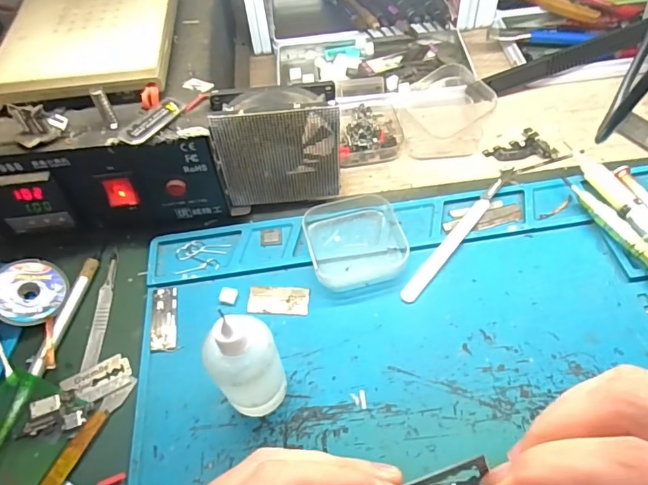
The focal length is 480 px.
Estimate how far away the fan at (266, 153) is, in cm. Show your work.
Opposite edges: (210, 137), (340, 137)
Actual span across the line of sight ≈ 8.8 cm
Span in pixels = 340 - 210 = 130 px
Distance from the camera = focal length · actual span / span in pixels = 480 · 8.8 / 130 = 32.5 cm
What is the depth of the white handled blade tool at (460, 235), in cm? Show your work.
Opposite edges: (511, 170), (403, 301)
Actual span across the line of sight ≈ 11.7 cm
Span in pixels = √((511 - 403)² + (301 - 170)²) = 170 px
Distance from the camera = focal length · actual span / span in pixels = 480 · 11.7 / 170 = 33.0 cm
